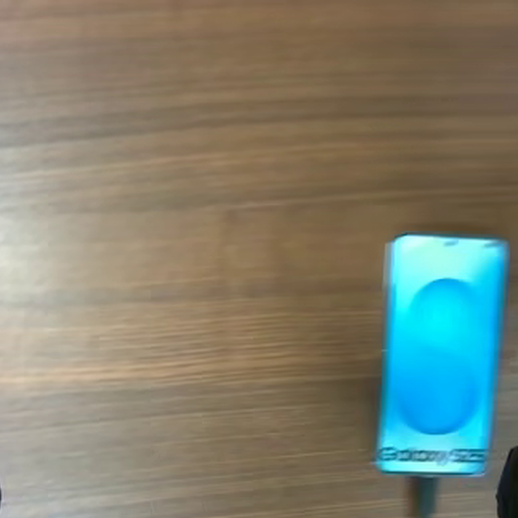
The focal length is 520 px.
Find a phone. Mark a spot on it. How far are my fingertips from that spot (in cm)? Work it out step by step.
Where the fingertips would meet: pixel (249, 474), depth: about 9.5 cm
Phone: pixel (443, 270), depth: about 30.4 cm
Forward = object depth - fingertip depth = 30.4 - 9.5 = 20.9 cm
Right of the fingertips: about 11.2 cm
Down from the fingertips: about -4.6 cm
Total distance = sqrt(forward^2 + right^2 + down^2) = sqrt(20.9^2 + 11.2^2 + (-4.6)^2) = 24.2 cm
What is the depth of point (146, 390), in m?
0.305
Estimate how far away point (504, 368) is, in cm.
32.1
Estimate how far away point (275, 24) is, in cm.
29.4
